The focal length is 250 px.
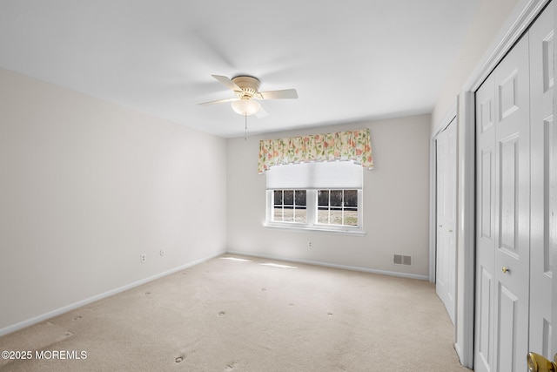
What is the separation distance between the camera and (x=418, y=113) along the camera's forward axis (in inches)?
150

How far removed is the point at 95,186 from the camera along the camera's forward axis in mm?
3160

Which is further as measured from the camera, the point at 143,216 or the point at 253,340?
the point at 143,216

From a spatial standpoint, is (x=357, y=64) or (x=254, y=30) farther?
(x=357, y=64)

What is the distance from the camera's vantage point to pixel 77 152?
299 cm

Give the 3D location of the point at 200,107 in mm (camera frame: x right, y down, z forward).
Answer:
(-1107, -1113, 3541)

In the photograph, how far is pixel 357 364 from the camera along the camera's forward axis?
1.97 metres

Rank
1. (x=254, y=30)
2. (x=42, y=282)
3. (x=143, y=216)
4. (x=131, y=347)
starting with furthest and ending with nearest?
(x=143, y=216) > (x=42, y=282) > (x=131, y=347) > (x=254, y=30)

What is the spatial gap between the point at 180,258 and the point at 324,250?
100 inches

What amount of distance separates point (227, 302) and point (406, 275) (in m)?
2.77

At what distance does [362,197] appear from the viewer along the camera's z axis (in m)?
4.27

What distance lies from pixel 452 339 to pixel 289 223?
311cm

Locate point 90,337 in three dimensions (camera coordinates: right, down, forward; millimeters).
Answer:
(-1764, 1424, 2344)

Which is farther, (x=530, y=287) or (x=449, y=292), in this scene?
(x=449, y=292)

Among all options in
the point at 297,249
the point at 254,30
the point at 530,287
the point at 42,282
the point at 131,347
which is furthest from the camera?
the point at 297,249

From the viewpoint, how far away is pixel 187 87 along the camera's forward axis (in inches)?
112

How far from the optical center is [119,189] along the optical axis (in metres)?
3.45

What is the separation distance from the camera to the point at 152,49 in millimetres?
2094

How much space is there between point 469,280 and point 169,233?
4.00m

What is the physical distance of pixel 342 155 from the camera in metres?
4.31

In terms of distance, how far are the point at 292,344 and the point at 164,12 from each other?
2.78 meters

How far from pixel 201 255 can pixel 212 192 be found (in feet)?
4.10

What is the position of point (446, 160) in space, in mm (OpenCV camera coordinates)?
(1956, -295, 2910)
